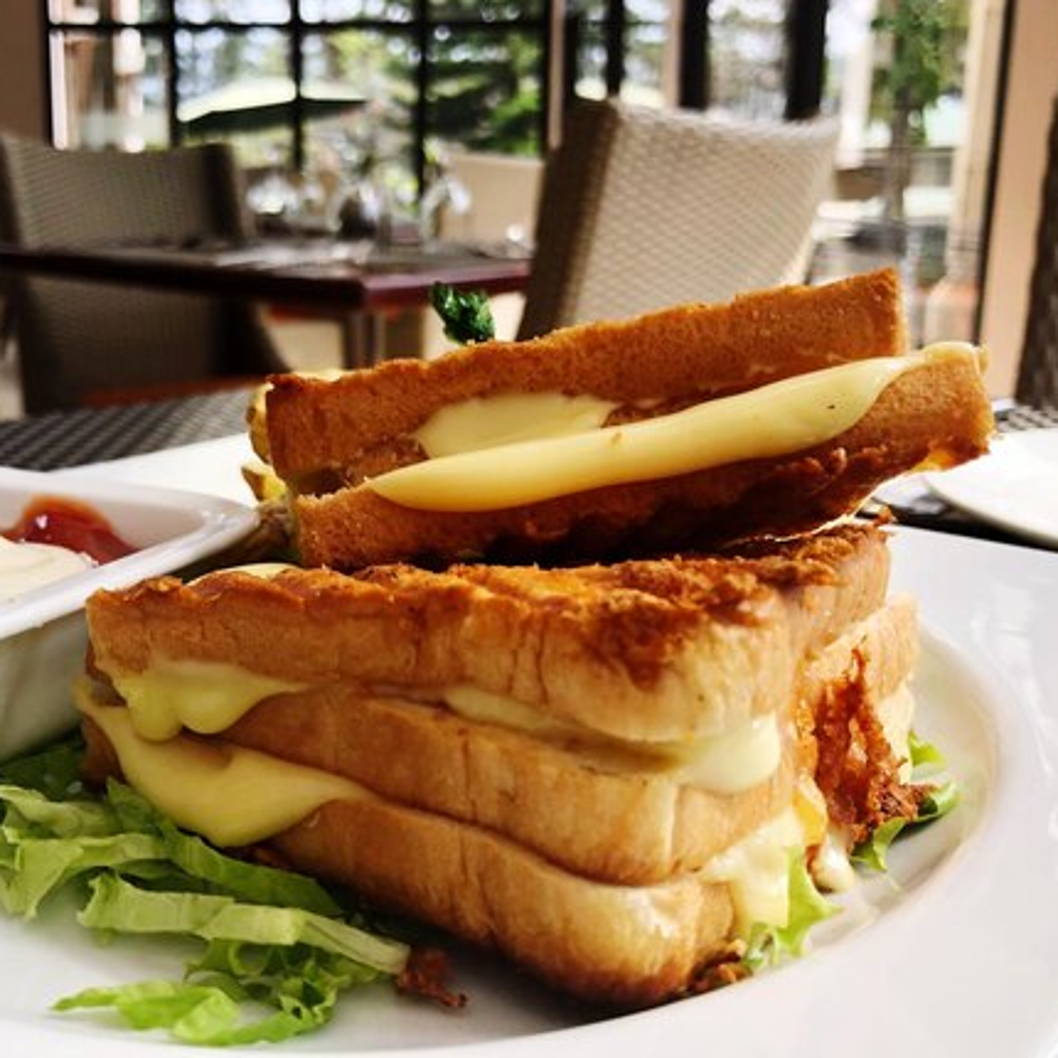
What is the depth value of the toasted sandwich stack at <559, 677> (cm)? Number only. 25.4
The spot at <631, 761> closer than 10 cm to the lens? no
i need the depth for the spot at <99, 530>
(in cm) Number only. 36.6
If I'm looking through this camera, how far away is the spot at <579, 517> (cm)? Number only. 29.7
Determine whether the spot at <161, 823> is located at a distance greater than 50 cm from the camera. no
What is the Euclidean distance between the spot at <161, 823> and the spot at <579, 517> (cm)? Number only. 7.1
